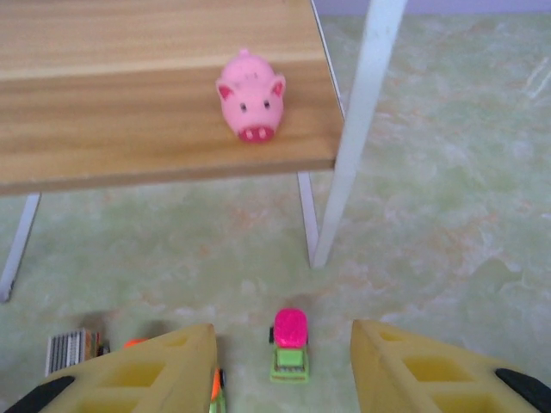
What distance is the pink pig from the camera at?
=> about 161 mm
Are my finger tips less than 200 mm off from the shelf leg @ [6, 292]?
=> no
Where is the pink pig left-right relative to the gripper fingers, and how far?
=> left 14 mm
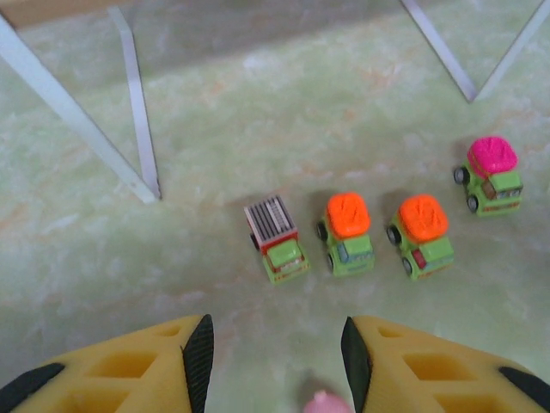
What distance is the pink pig from the camera at?
=> about 187 mm
Where is the pink pig left-right relative to the gripper fingers, and how far?
=> right 24 mm
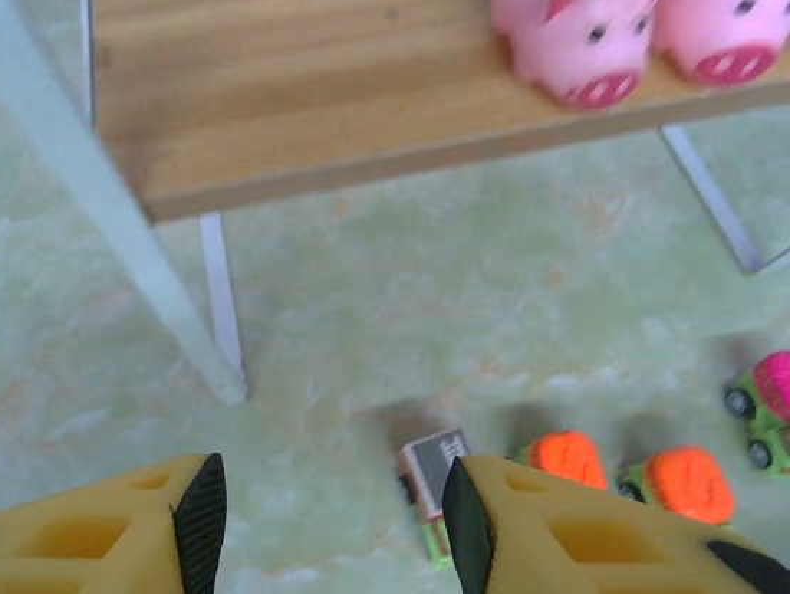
What distance is the orange-topped toy car @ [682, 481] from the camera at?
=> about 220 mm
Where is the shelf leg @ [730, 227] left-right relative to the gripper fingers, and how far?
=> right 217 mm
